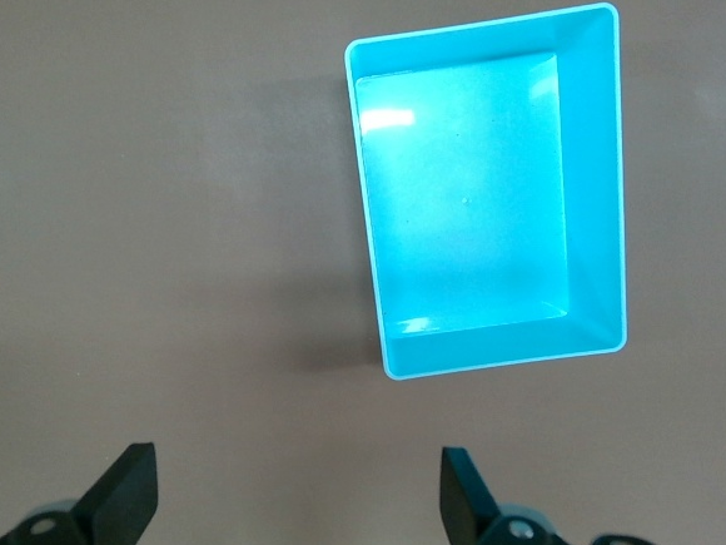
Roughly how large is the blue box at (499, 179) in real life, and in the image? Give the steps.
True size: about 32.5 cm
Opposite edges: (479, 22), (522, 360)
Apparent size = sqrt((522 - 479)^2 + (360 - 22)^2) = 341 px
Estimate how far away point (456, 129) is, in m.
0.53
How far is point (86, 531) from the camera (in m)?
0.11
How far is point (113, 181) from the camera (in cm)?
54.5
